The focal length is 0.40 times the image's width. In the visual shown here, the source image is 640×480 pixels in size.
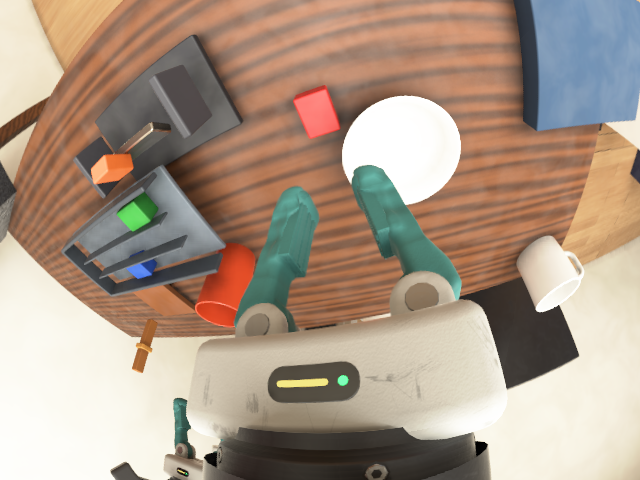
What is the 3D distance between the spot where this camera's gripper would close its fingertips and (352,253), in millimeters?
243

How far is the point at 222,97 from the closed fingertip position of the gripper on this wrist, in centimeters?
15.6

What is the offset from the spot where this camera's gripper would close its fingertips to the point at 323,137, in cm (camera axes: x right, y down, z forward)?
(-0.3, -7.9, 11.4)

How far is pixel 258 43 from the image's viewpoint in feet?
0.55

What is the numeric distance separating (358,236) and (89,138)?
1.271ft

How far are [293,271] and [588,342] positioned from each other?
110.86 inches

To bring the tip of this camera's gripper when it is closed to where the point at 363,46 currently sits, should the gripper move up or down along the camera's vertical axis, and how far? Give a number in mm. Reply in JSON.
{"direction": "up", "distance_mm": 143}

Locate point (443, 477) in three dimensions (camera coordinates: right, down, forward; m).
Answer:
(0.018, 0.035, 0.022)

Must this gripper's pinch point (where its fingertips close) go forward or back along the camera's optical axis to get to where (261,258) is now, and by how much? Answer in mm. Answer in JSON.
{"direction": "back", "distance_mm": 23}

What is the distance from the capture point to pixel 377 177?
0.10m

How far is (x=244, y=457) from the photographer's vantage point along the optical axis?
1.22 inches

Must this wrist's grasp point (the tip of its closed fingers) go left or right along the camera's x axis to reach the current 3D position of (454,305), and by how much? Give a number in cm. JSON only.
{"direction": "right", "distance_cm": 2.0}

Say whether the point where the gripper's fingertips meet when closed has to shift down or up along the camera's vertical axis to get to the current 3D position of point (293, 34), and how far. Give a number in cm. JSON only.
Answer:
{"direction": "up", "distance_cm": 15.0}

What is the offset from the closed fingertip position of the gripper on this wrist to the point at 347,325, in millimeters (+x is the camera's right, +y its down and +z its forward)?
(-1, 40, -69)

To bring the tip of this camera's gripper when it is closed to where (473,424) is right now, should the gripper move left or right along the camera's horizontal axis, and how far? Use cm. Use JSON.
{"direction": "right", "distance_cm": 1.9}

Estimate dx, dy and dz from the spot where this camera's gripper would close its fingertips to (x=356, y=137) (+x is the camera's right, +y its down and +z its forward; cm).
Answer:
(2.7, -7.3, 9.9)

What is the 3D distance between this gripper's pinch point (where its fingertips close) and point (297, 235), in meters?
0.03

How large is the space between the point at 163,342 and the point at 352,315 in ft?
3.57

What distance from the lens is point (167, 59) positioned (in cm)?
15.5

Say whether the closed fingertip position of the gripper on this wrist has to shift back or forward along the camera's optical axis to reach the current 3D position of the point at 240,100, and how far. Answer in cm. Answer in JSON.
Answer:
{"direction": "forward", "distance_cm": 8.4}
